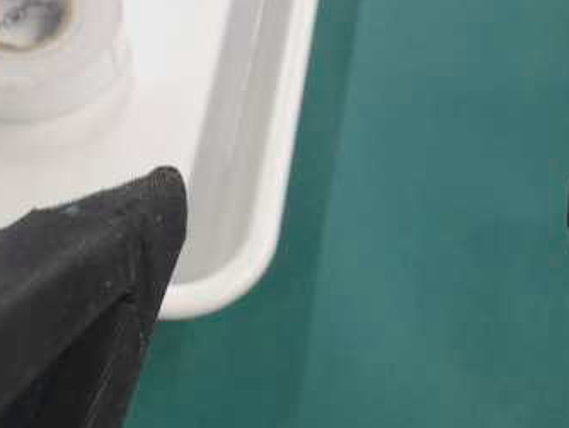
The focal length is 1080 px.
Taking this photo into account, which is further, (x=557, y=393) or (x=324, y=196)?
(x=324, y=196)

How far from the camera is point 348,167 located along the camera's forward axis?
41.8cm

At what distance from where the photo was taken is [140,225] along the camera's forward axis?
14.3 cm

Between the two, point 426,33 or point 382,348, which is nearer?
point 382,348

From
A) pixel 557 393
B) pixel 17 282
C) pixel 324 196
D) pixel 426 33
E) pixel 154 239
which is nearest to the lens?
pixel 17 282

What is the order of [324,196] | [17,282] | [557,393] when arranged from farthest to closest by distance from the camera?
[324,196] > [557,393] > [17,282]

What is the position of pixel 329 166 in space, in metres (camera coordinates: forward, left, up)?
(0.419, -0.017, 0.018)

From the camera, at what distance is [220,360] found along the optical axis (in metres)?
0.38

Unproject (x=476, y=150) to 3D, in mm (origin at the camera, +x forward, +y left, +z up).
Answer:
(421, -75, 25)

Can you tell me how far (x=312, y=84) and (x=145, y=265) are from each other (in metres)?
0.30

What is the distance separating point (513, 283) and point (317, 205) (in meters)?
0.08

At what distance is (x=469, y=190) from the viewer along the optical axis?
1.349 ft

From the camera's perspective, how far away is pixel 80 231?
0.423ft

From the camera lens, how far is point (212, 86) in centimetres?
44.1

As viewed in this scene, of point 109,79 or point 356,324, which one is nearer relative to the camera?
point 356,324

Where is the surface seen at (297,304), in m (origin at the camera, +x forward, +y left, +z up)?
(0.389, -0.005, -0.032)

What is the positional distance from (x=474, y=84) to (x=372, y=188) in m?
0.07

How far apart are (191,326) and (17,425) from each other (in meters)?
0.25

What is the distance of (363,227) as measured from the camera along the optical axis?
15.93 inches

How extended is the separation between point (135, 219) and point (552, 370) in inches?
10.37

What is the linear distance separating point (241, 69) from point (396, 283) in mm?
115

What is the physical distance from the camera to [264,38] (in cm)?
44.3

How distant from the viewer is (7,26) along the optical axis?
1.435ft
